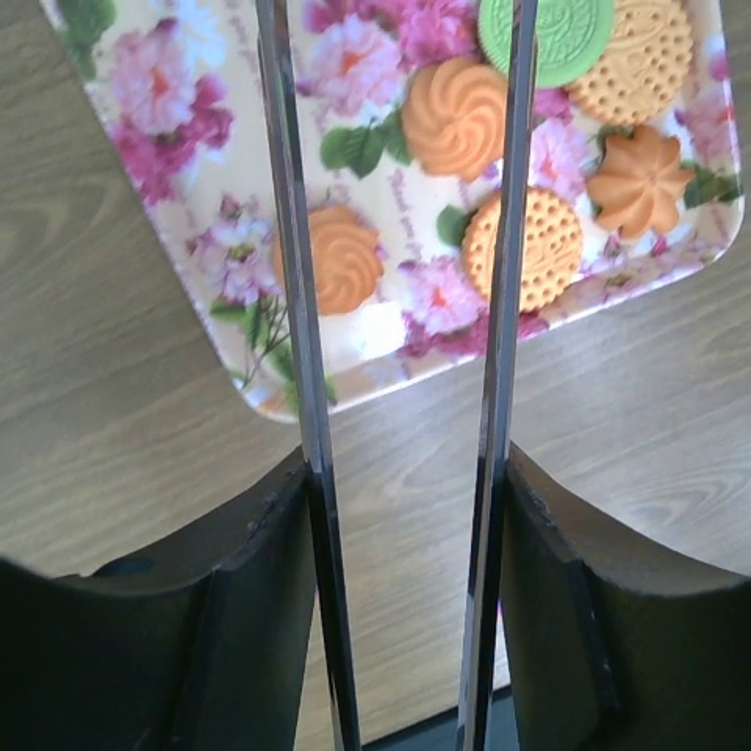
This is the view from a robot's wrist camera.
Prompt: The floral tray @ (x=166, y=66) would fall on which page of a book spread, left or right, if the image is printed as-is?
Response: left

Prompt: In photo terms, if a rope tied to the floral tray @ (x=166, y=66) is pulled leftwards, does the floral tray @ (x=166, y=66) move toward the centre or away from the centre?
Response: away from the centre

